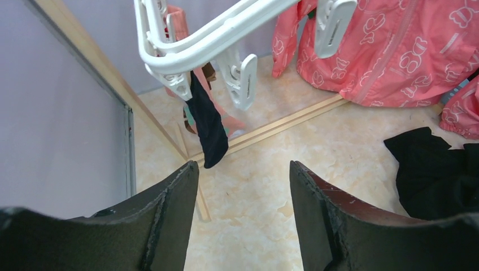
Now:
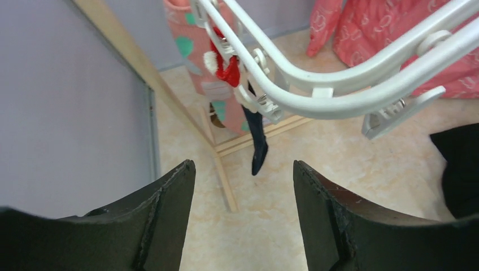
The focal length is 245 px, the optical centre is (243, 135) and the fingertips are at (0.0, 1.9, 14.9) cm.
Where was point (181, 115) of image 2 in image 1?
[157, 131]
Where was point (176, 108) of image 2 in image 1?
[153, 125]
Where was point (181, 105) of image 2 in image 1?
[157, 123]
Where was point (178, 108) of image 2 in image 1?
[154, 125]
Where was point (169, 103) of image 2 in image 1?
[145, 120]
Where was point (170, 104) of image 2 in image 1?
[146, 121]
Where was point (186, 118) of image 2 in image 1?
[162, 134]
